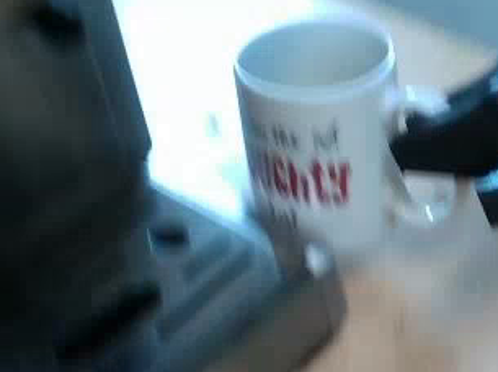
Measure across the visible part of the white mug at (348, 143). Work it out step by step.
True span ≈ 13.6 cm
Opposite edges: (321, 18), (371, 249)
Apparent span = √((371 − 321)² + (249 − 18)²) = 236 px
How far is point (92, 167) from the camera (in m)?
0.495
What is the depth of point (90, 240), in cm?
47.3
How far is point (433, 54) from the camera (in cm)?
72.3
